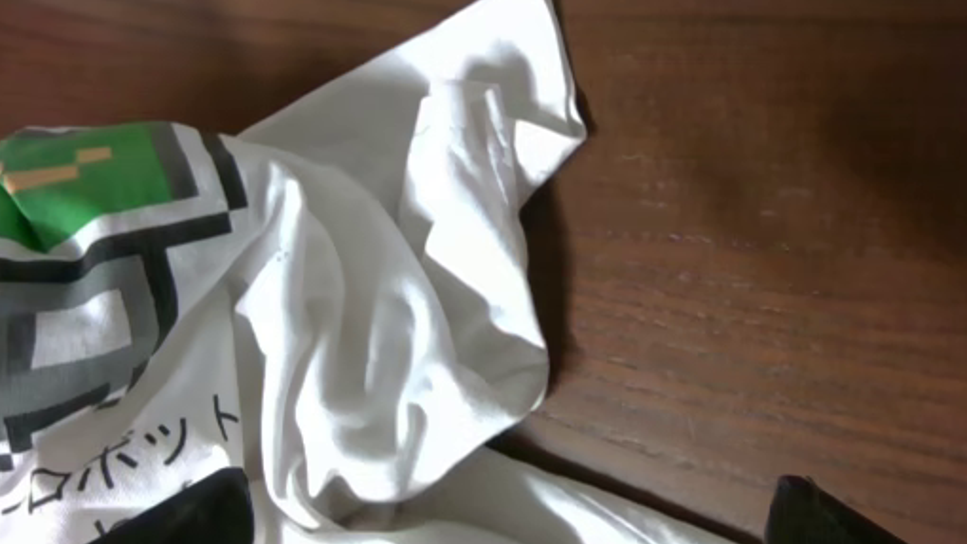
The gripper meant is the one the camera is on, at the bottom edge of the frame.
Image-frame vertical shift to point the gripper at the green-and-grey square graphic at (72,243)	up
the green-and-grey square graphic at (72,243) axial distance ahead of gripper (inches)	4
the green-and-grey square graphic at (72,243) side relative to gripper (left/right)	left
